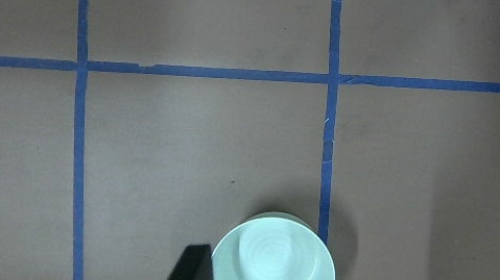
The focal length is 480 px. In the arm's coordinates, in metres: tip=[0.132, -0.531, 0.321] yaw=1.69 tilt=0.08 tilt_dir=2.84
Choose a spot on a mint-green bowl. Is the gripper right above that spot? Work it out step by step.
Mint-green bowl: pixel (273, 270)
Going straight down, the gripper lands at: (325, 128)
Offset right in the picture ~ -0.056 m
Offset up in the picture ~ -0.143 m
Picture right, in the arm's axes = (cos(yaw), sin(yaw)) = (cos(1.69), sin(1.69)) = (-0.119, 0.993)
Picture up, in the arm's axes = (-sin(yaw), cos(yaw)) = (-0.993, -0.119)
Move = offset right * picture right + offset up * picture up = -0.056 * (-0.119, 0.993) + (-0.143) * (-0.993, -0.119) = (0.149, -0.039) m
Target = tip + move = (0.132, -0.531) + (0.149, -0.039) = (0.281, -0.570) m
Distance to move = sqrt(0.149**2 + (-0.039)**2) = 0.154 m
Lined up (within 0.02 m)? 0.154 >= 0.02, so no
